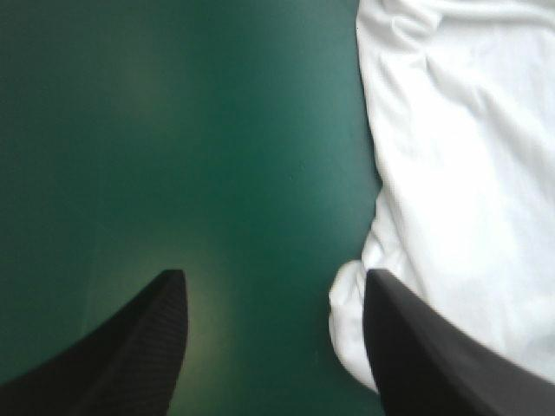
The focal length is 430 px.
what depth is the T-shirt at (460, 173) at
I need it in centimeters. 31.5
what depth is the spot at pixel (138, 313) at
I need it in centimeters. 9.1
what depth is the spot at pixel (291, 15) at
I need it in centimeters. 35.9
